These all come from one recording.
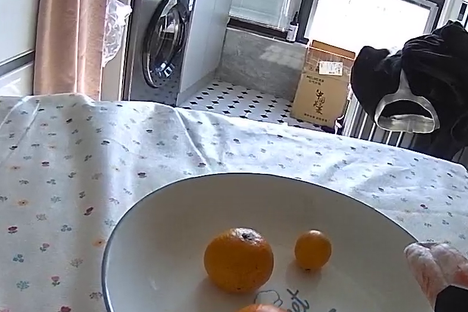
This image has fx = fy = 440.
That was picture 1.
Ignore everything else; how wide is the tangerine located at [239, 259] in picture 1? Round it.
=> 4 cm.
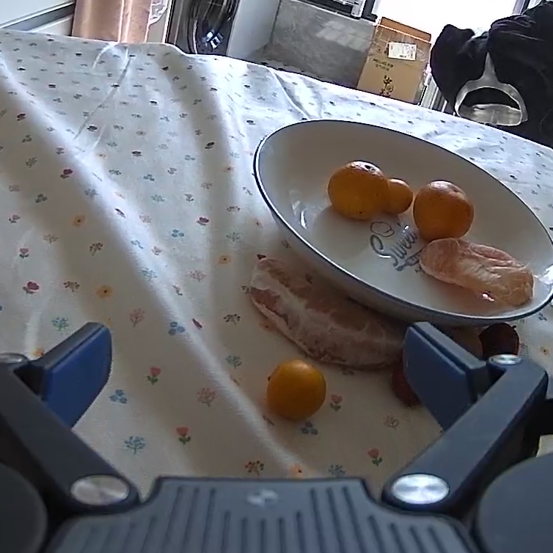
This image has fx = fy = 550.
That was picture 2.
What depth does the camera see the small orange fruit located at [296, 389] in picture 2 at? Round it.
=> 21 cm.
